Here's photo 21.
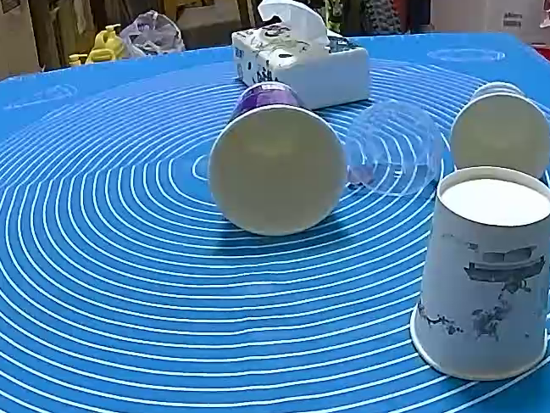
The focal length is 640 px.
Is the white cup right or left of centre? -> right
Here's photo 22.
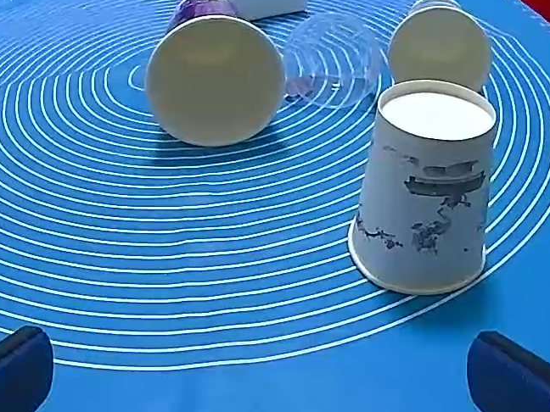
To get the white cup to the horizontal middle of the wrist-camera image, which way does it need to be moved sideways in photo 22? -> left
